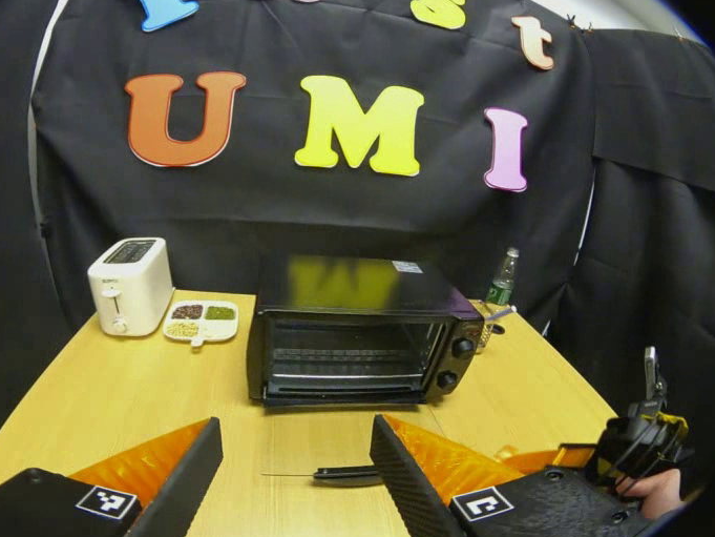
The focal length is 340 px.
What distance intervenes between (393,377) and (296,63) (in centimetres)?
80.5

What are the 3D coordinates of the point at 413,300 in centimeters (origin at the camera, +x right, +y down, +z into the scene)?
(7.7, 4.8, 45.4)

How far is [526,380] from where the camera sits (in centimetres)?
56.2

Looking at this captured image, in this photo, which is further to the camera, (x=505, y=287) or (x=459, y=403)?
(x=505, y=287)

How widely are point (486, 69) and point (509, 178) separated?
14.67 inches

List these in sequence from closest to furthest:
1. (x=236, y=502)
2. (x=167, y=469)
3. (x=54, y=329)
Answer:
(x=167, y=469), (x=236, y=502), (x=54, y=329)

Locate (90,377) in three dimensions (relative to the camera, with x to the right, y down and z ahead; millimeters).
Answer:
(-411, 195, 376)

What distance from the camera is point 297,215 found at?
0.81 metres

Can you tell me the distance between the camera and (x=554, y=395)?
20.63 inches

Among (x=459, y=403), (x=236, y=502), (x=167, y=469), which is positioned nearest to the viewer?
(x=167, y=469)

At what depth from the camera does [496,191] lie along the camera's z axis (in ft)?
2.92

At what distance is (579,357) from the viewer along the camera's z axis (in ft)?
3.12

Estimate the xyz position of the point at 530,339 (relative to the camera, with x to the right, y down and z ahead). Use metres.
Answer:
(0.417, 0.183, 0.706)

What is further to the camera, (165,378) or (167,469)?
(165,378)

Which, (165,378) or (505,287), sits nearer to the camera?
(165,378)

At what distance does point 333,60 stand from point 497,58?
1.619 ft

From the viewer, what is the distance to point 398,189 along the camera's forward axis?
852mm

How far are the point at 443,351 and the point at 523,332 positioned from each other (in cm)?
40.4

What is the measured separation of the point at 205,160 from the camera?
0.70 metres

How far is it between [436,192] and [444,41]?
52.3 centimetres

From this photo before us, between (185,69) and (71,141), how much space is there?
0.34 meters

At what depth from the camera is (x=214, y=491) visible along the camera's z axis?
27.8 cm

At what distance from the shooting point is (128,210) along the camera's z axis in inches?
26.07
